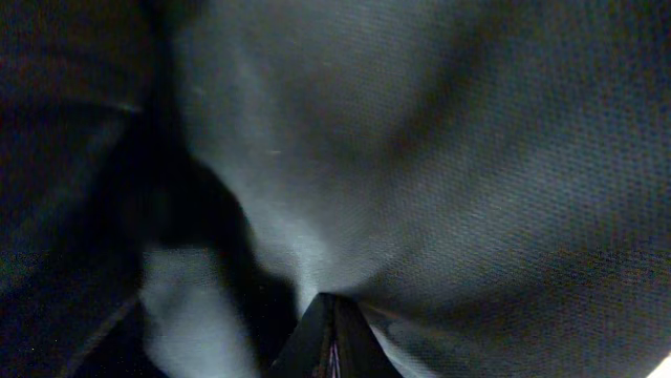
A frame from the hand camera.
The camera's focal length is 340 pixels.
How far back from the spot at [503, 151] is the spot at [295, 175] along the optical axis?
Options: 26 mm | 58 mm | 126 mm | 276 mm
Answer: 26 mm
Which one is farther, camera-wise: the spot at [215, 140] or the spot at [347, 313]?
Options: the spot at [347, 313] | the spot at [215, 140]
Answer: the spot at [215, 140]
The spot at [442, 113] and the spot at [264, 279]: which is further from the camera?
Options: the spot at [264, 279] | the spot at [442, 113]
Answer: the spot at [264, 279]
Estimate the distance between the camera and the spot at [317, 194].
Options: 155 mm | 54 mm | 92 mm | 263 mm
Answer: 92 mm
